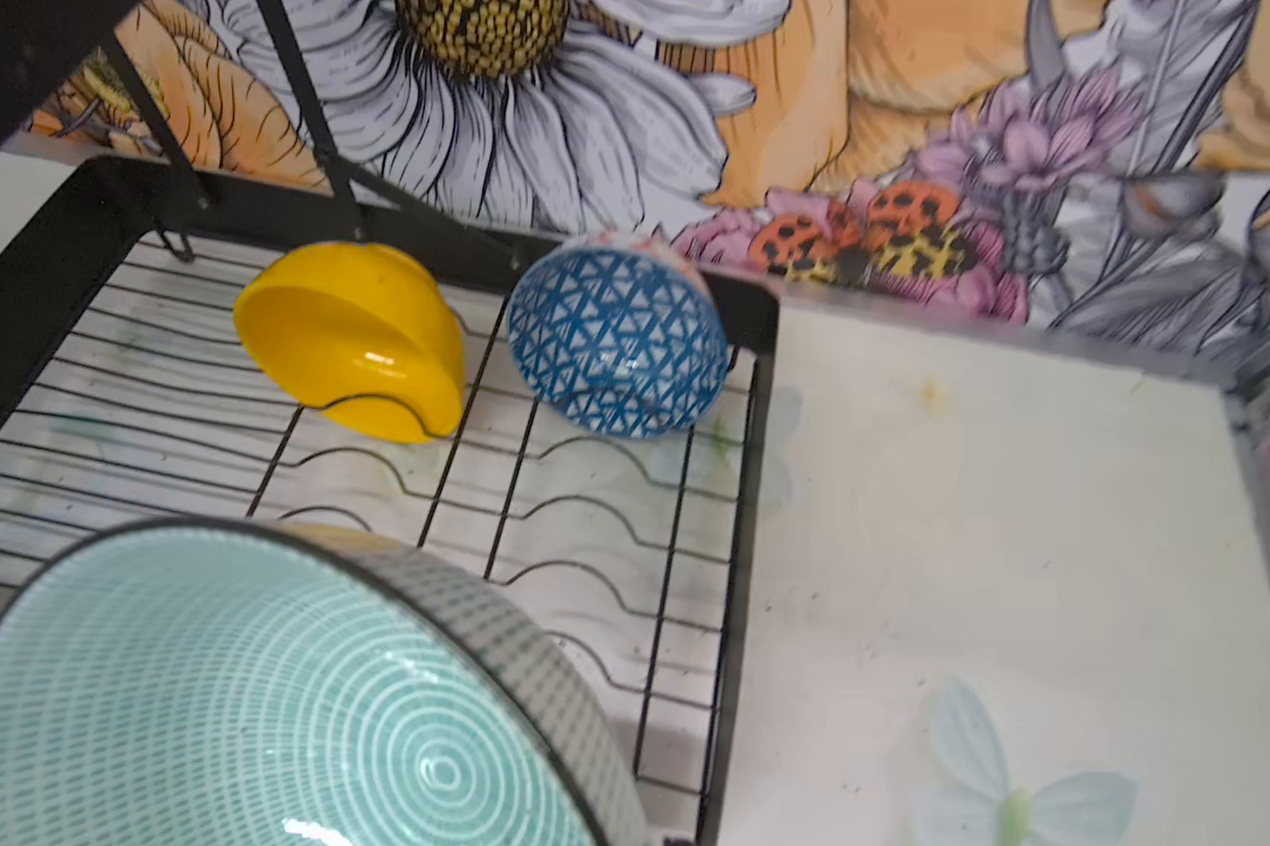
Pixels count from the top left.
Question: Between the blue bowl @ (617, 342) and the pale teal bowl @ (294, 790), what's closest to the camera?
Answer: the pale teal bowl

Question: How wide do my fingers need to spread to hold the blue bowl @ (617, 342) (cm)?
Answer: 11.4 cm

